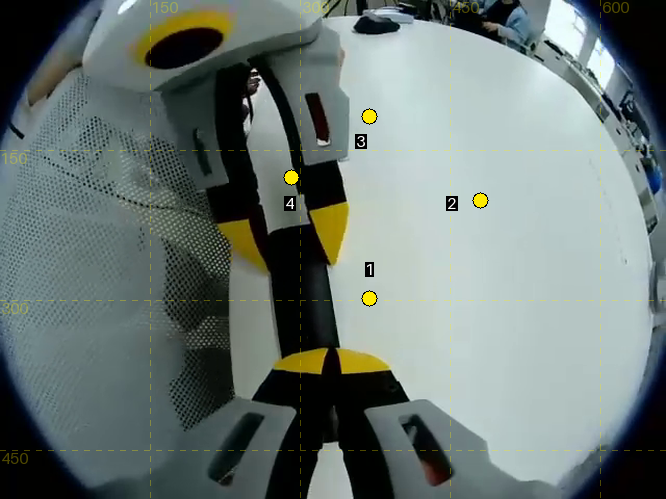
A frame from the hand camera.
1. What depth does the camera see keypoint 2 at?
15.3 centimetres
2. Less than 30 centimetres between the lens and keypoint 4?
Yep
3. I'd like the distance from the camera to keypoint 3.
18.8 centimetres
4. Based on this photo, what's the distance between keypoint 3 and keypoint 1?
17.3 centimetres
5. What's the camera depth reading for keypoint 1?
14.3 centimetres
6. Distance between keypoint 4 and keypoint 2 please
16.3 centimetres
